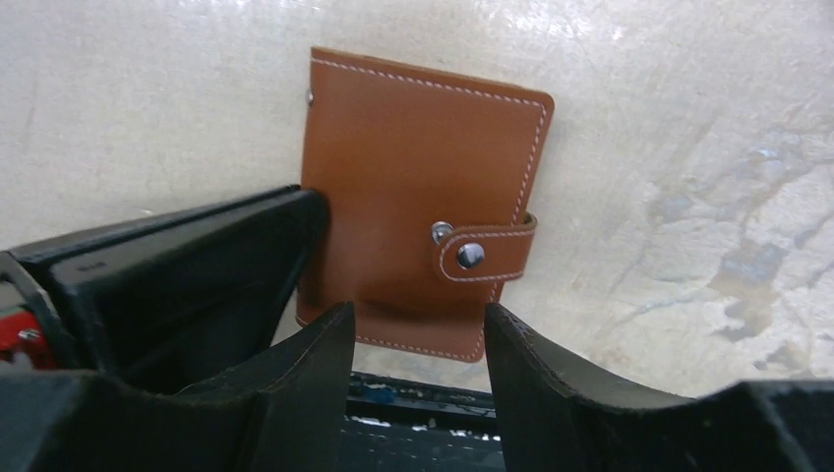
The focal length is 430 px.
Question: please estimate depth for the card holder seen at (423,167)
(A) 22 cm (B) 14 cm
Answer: B

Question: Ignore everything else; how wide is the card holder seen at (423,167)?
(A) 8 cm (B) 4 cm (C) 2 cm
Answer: A

